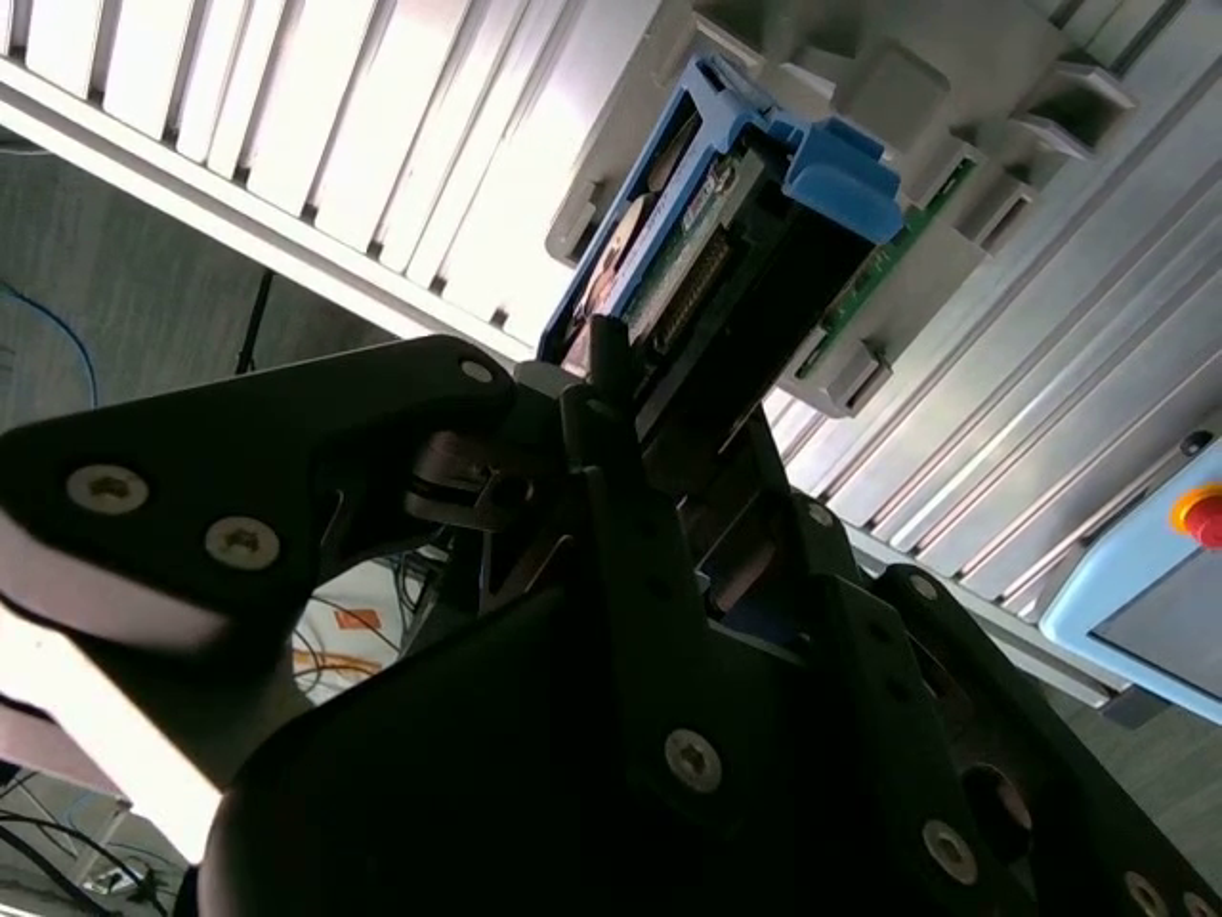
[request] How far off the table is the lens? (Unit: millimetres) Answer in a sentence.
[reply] The camera is at 416 mm.
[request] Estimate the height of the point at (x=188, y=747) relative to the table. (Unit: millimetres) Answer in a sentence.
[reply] It's 377 mm up.
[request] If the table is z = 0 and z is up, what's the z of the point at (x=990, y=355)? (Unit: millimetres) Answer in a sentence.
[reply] It's 0 mm up.
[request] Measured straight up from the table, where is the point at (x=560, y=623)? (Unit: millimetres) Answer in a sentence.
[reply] Its height is 354 mm.
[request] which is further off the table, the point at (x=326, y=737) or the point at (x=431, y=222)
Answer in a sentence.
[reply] It's the point at (x=326, y=737).
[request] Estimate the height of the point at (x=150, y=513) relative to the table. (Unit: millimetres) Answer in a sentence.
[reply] It's 363 mm up.
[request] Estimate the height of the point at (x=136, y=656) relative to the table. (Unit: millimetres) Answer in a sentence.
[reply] It's 371 mm up.
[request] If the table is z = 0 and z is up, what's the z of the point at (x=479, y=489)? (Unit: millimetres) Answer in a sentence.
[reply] It's 325 mm up.
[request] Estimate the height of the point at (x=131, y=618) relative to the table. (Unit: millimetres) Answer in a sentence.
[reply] It's 371 mm up.
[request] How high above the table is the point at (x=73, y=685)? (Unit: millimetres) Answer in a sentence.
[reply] Its height is 372 mm.
